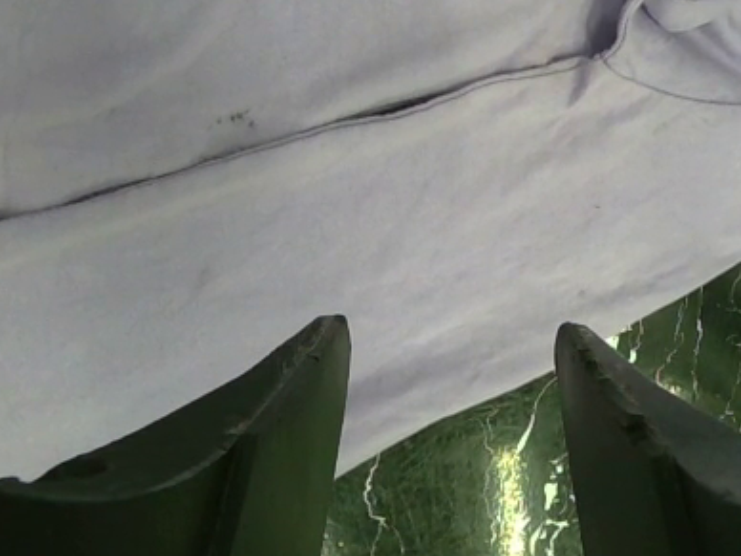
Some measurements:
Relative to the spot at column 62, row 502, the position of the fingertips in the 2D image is higher.
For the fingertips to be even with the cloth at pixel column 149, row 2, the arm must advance 10.0 cm.
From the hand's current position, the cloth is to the left.
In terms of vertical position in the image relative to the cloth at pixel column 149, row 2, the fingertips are further down.
